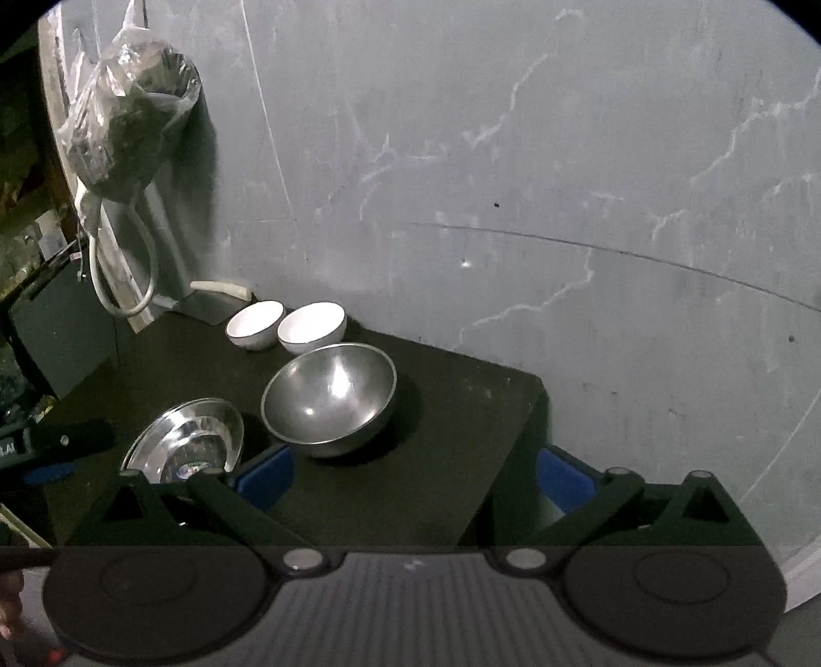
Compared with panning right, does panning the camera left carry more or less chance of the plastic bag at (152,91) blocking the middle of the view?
more
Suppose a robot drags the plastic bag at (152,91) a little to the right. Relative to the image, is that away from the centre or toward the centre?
toward the centre
